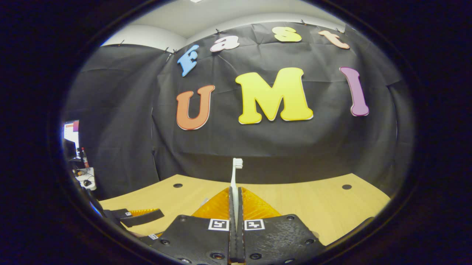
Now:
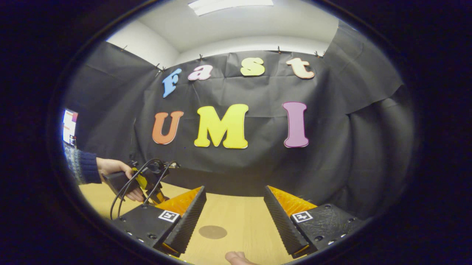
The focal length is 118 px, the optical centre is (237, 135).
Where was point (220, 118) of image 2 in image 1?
[270, 85]
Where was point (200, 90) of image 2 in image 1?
[231, 59]
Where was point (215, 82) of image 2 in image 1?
[249, 49]
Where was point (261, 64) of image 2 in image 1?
[295, 32]
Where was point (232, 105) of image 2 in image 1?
[282, 68]
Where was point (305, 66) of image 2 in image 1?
[337, 38]
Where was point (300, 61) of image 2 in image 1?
[330, 33]
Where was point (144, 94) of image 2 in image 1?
[158, 78]
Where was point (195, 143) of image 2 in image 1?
[241, 120]
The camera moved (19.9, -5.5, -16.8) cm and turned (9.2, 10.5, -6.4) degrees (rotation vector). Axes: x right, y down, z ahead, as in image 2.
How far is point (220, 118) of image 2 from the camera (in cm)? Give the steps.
Same point in image 1: (270, 85)
Lens distortion: too large to triangulate
Depth ≈ 75.6 cm
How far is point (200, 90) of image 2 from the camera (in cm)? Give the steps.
Same point in image 1: (231, 59)
Lens distortion: too large to triangulate
Depth ≈ 84.4 cm
